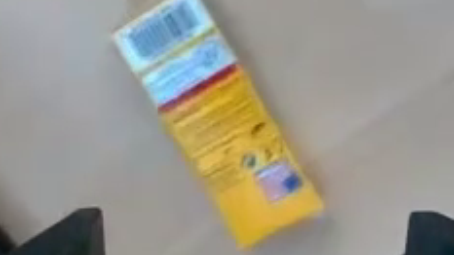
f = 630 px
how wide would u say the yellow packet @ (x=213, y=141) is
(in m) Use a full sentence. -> The yellow packet @ (x=213, y=141) is roughly 0.04 m across.
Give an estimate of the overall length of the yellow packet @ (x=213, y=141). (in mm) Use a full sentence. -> The actual length of the yellow packet @ (x=213, y=141) is close to 95 mm.
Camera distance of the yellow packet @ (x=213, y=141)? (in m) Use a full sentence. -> The yellow packet @ (x=213, y=141) lies at roughly 0.23 m from the camera.
